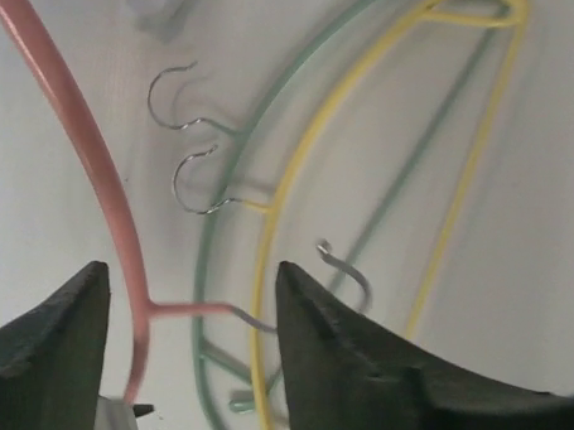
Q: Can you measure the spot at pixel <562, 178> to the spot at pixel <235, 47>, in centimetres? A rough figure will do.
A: about 24cm
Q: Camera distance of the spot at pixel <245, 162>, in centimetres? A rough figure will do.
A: about 41cm
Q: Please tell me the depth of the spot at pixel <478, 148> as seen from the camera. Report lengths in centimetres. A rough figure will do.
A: about 38cm
